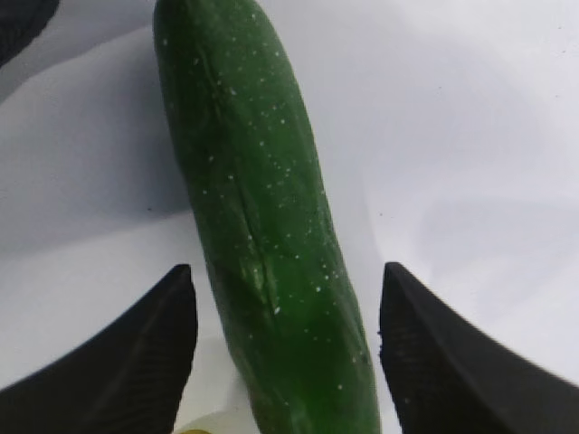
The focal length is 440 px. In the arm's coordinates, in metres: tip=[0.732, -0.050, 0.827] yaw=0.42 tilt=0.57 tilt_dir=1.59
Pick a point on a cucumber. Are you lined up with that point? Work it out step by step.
Cucumber: pixel (259, 225)
Going straight down, the gripper lands at: (287, 293)
Offset right in the image ≈ -0.009 m
Offset up in the image ≈ 0.018 m
Image right, in the arm's axes = (cos(yaw), sin(yaw)) = (cos(0.42), sin(0.42)) = (0.913, 0.408)
Image up, in the arm's axes = (-sin(yaw), cos(yaw)) = (-0.408, 0.913)
Move = offset right × image right + offset up × image up = -0.009 × (0.913, 0.408) + 0.018 × (-0.408, 0.913) = (-0.016, 0.013) m
Target = tip + move = (0.732, -0.050) + (-0.016, 0.013) = (0.716, -0.037) m
Distance to move = √((-0.016)² + 0.013²) = 0.021 m
Lined up (within 0.02 m)? 0.021 ≥ 0.02, so no
